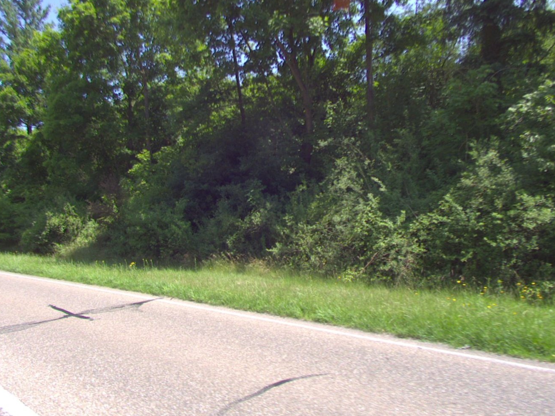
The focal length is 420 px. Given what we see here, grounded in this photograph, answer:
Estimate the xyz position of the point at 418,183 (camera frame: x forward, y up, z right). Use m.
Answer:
(11.58, 0.62, 3.68)

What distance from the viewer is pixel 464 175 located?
1059 centimetres

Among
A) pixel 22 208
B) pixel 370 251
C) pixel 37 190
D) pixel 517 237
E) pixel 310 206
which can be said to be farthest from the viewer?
pixel 37 190

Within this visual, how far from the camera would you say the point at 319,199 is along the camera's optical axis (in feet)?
42.7

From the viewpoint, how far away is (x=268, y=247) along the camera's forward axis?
1307 centimetres

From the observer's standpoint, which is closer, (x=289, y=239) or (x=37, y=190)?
(x=289, y=239)

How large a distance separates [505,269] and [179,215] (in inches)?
403

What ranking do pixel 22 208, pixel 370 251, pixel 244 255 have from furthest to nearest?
pixel 22 208
pixel 244 255
pixel 370 251

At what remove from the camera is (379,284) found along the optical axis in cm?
944

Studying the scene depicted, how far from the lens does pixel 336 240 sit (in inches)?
465

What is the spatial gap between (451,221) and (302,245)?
12.1 ft

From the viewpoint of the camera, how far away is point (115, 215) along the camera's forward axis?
17.3 m

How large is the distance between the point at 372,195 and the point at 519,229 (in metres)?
3.79

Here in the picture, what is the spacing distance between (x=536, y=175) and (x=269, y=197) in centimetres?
788

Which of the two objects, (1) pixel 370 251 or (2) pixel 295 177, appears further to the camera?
(2) pixel 295 177

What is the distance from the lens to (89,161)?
22.8 metres

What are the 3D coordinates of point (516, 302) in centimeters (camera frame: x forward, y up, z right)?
(735, -153, 393)

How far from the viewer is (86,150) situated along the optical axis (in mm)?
23098

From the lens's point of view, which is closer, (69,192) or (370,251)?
(370,251)

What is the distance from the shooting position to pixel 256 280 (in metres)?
9.72

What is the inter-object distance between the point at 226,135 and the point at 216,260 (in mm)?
7922

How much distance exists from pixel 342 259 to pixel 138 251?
27.7ft

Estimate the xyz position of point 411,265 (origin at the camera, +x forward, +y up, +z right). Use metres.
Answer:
(9.46, -1.20, 2.89)
